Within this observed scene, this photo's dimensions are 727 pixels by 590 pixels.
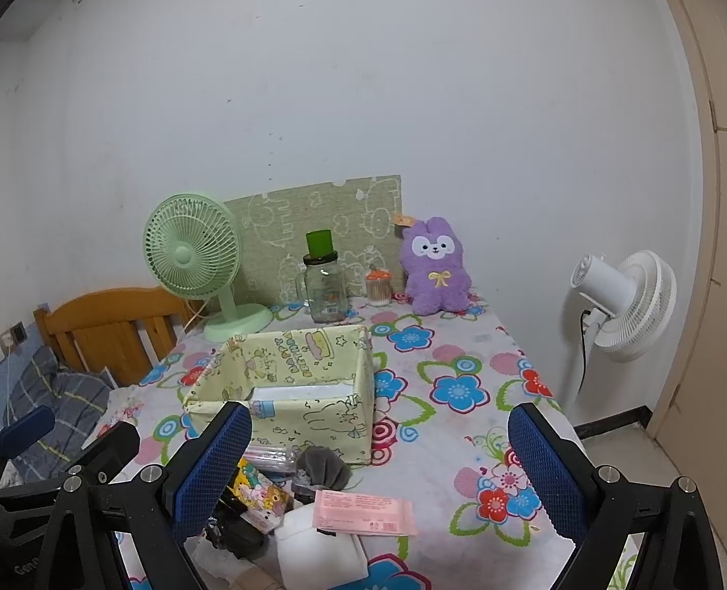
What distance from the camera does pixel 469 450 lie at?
1.012 ft

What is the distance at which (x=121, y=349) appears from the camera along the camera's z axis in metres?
0.856

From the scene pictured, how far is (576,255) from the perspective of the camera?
2.405ft

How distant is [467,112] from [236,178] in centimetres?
56.7

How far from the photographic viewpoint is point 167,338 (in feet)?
2.721

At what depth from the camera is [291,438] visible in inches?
11.76

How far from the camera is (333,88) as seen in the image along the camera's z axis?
24.62 inches

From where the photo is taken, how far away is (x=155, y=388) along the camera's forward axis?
0.490 metres

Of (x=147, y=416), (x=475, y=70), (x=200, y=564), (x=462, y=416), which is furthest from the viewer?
(x=475, y=70)

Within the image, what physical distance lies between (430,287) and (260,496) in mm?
494

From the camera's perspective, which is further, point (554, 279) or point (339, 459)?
point (554, 279)

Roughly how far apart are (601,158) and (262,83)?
884mm

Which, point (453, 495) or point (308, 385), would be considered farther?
point (308, 385)

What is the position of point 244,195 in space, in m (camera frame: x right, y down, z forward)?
(-0.291, -0.246, 0.720)

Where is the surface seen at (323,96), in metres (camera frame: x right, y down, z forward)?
(-0.096, -0.458, 0.632)

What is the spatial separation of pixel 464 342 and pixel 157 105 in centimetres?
95.2

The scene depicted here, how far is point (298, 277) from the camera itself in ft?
2.593

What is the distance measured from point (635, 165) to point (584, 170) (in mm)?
213

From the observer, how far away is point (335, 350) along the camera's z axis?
1.388 ft

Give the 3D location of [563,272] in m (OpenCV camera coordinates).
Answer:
(0.539, -0.070, 0.750)

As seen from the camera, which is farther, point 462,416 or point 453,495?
point 462,416

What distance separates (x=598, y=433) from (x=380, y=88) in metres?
1.432

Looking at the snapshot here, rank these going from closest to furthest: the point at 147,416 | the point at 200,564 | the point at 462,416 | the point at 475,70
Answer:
the point at 200,564
the point at 462,416
the point at 147,416
the point at 475,70
